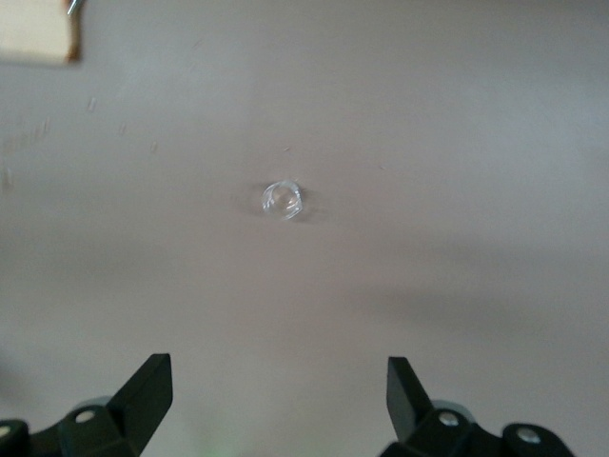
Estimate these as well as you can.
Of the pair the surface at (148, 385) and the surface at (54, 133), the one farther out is the surface at (54, 133).
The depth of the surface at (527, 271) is 53.9 cm.
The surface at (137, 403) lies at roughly 11.8 cm from the camera.
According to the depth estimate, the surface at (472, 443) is 10.0 cm from the camera.
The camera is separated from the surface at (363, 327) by 56.9 cm.
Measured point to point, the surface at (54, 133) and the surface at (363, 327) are 53.6 cm apart.
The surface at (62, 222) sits 55.2 cm from the camera.
